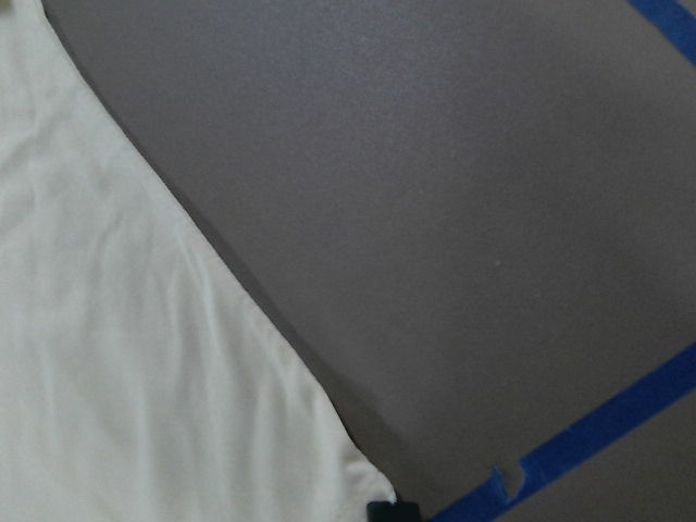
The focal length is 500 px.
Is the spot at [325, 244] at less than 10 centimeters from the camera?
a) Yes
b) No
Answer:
b
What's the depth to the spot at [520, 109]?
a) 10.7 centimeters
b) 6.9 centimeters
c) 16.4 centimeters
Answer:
c
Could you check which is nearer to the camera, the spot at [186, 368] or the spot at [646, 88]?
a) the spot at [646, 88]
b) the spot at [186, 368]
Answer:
a
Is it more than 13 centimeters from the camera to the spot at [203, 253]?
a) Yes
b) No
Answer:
a
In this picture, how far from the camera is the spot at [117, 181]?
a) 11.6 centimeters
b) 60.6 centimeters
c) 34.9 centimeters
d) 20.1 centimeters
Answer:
d
